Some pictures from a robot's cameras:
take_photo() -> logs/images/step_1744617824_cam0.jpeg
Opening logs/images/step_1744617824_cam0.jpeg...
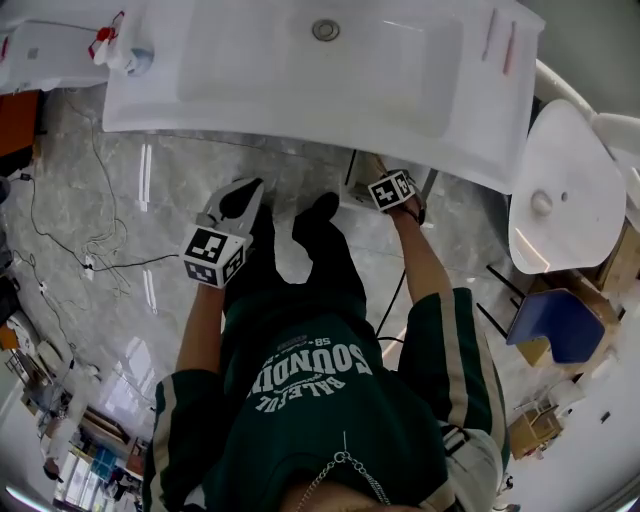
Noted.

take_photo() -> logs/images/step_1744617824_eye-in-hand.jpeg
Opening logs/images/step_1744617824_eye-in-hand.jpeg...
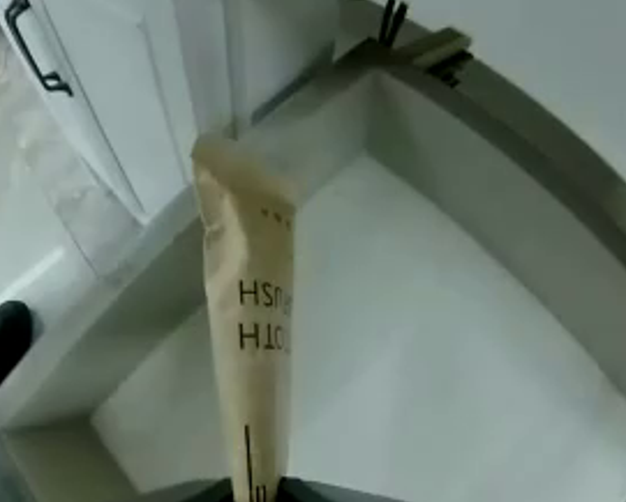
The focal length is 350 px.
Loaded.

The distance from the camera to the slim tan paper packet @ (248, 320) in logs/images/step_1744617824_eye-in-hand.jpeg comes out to 9.6 centimeters.
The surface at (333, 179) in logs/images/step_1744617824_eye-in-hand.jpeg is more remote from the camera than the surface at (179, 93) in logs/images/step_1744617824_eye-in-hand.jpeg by 3.8 centimeters.
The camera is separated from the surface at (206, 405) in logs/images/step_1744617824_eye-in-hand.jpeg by 13.3 centimeters.
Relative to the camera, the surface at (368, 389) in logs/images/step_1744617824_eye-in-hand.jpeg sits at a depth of 14.1 centimeters.
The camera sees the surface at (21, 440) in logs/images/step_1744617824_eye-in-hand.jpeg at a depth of 9.7 centimeters.
